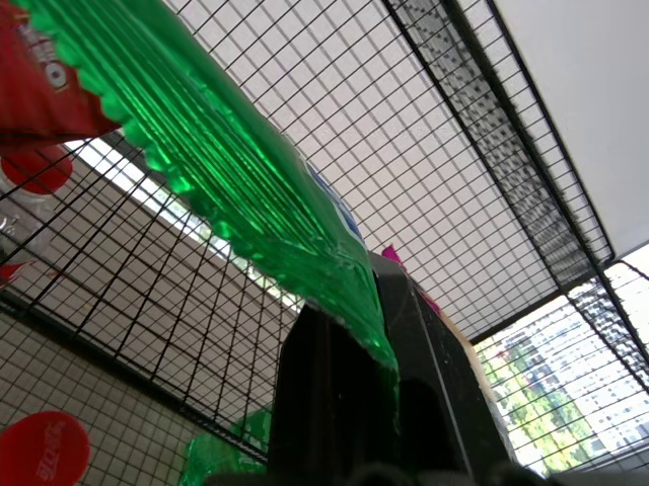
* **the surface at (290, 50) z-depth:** 66.9 centimetres
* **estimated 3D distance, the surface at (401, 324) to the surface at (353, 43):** 70.2 centimetres
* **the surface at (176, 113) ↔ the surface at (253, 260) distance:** 2.5 centimetres
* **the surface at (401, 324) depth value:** 7.0 centimetres
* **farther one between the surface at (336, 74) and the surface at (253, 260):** the surface at (336, 74)
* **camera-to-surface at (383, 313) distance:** 7.3 centimetres
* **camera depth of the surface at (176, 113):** 6.1 centimetres
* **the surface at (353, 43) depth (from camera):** 67.5 centimetres
